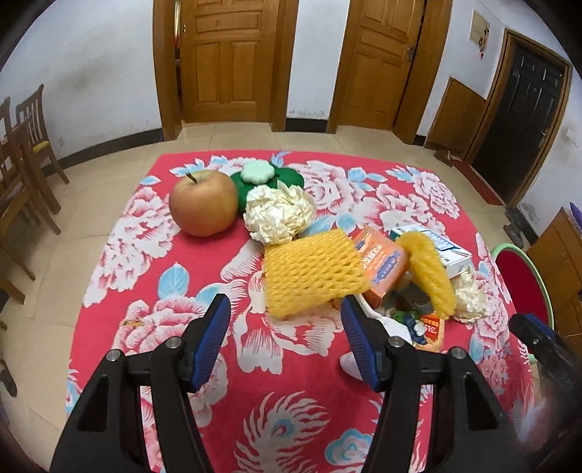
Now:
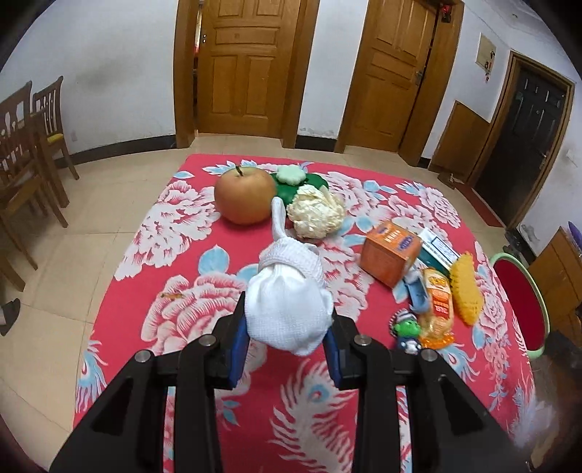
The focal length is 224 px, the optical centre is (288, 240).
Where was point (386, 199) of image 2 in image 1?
[374, 189]
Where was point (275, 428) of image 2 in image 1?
[239, 460]
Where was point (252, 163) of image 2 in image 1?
[221, 159]
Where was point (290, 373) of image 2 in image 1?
[252, 406]
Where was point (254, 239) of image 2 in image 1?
[216, 252]
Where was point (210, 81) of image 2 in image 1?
[194, 71]
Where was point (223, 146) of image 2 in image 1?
[212, 134]
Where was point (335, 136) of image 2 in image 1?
[326, 117]
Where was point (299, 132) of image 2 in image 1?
[288, 115]
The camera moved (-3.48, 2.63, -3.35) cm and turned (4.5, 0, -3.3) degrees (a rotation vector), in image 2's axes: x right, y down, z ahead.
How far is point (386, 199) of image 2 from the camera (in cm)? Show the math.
Same point in image 1: (374, 189)
Lens distortion: too large to triangulate
Depth by eye: about 34.9 cm
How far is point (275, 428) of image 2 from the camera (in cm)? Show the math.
Same point in image 1: (239, 460)
Lens distortion: too large to triangulate
Depth by eye: about 11.8 cm
